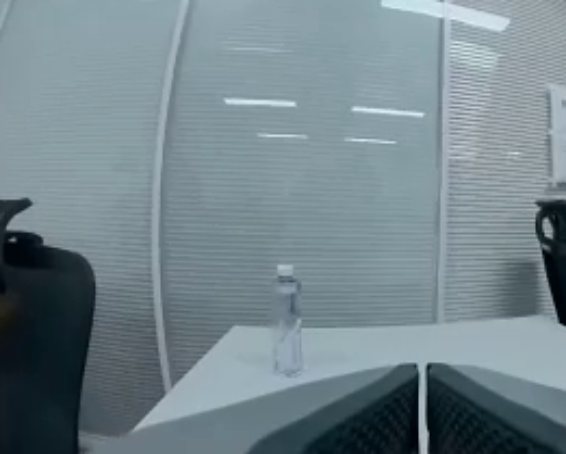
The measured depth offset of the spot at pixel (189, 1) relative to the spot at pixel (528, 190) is 195 millimeters.
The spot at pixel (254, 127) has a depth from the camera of 1261 millimeters.
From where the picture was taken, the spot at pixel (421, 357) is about 705 millimeters away.
